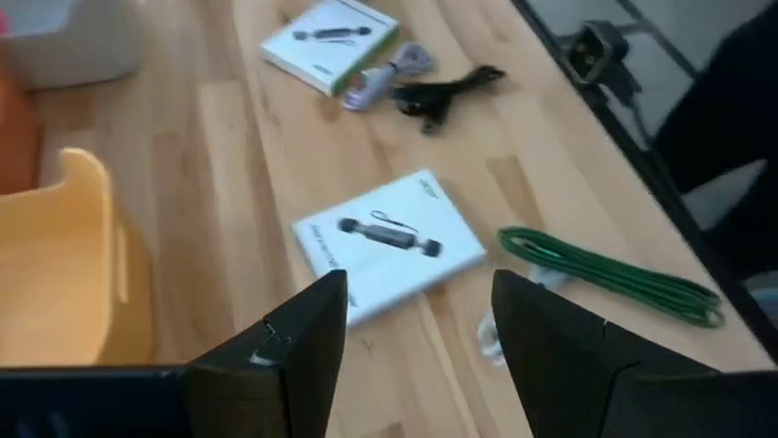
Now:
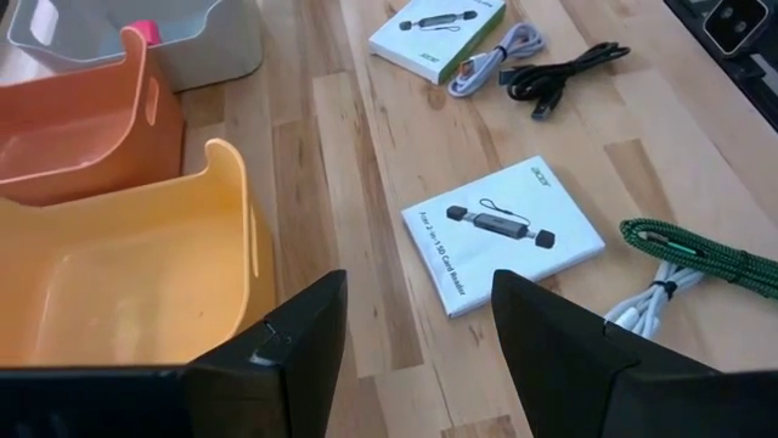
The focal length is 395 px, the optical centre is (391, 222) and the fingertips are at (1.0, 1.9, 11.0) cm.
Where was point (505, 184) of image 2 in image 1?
[395, 196]
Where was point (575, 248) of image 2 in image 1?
[459, 256]
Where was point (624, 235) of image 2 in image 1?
[501, 242]
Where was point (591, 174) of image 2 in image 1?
[474, 186]
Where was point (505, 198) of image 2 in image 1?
[395, 210]
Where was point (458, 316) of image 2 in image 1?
[353, 328]
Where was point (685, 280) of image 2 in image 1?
[552, 281]
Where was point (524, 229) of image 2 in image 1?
[412, 239]
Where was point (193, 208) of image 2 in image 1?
[48, 226]
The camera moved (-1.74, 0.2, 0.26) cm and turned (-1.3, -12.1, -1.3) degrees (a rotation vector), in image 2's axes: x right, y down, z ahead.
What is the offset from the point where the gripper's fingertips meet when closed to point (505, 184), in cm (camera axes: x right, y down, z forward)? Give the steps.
Same point in image 1: (395, 196)
Lens distortion: small
With the camera's turn undone = (395, 196) rotated by (1.3, 12.1, 1.3) degrees = (481, 187)
Disparity in x = 481 - 505 = -24 px
Pixels from centre = 481 - 391 = 90 px
Depth = (focal length · move right - pixels from centre · move ahead) / disparity = (395 · (-1.74) - 90 · 0.26) / (-24) = (-687.3 - 23.4) / (-24) = -710.7 / (-24) = 29.6 cm
Right of the camera = (x - centre x) · depth / focal length = (505 - 391) · 29.6 / 395 = 8.5 cm
Down from the camera = (y - centre y) · depth / focal length = (184 - 222) · 29.6 / 395 = -2.8 cm
From the fingertips = (right, down, depth) - fingertips = (8.5, -2.8, 29.6) - (1.0, 1.9, 11.0) = (7.5, -4.7, 18.6) cm
Between the fingers? no
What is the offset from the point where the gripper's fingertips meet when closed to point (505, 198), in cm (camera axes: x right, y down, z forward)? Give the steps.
Same point in image 1: (395, 210)
Lens distortion: small
With the camera's turn undone = (395, 210) rotated by (1.3, 12.1, 1.3) degrees = (480, 202)
Disparity in x = 480 - 505 = -25 px
Pixels from centre = 480 - 391 = 89 px
Depth = (focal length · move right - pixels from centre · move ahead) / disparity = (395 · (-1.74) - 89 · 0.26) / (-25) = (-687.3 - 23.14) / (-25) = -710.44 / (-25) = 28.4 cm
Right of the camera = (x - centre x) · depth / focal length = (505 - 391) · 28.4 / 395 = 8.2 cm
Down from the camera = (y - centre y) · depth / focal length = (198 - 222) · 28.4 / 395 = -1.7 cm
From the fingertips = (right, down, depth) - fingertips = (8.2, -1.7, 28.4) - (1.0, 1.9, 11.0) = (7.2, -3.6, 17.4) cm
Between the fingers? no
